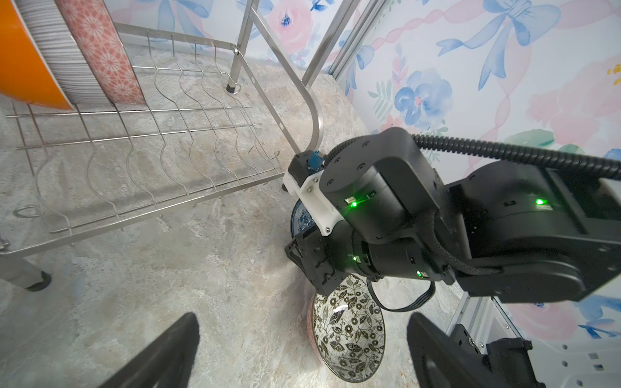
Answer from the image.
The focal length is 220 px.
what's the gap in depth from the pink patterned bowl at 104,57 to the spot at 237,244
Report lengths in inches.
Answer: Approximately 4.2 inches
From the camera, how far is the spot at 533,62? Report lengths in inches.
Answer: Approximately 17.5 inches
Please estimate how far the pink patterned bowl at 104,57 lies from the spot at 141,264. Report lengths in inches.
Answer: Approximately 7.9 inches
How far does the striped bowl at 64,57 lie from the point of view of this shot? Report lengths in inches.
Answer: Approximately 7.4 inches
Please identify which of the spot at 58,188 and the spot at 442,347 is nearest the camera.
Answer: The spot at 442,347
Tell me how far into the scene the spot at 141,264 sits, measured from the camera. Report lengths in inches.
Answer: Approximately 9.7 inches
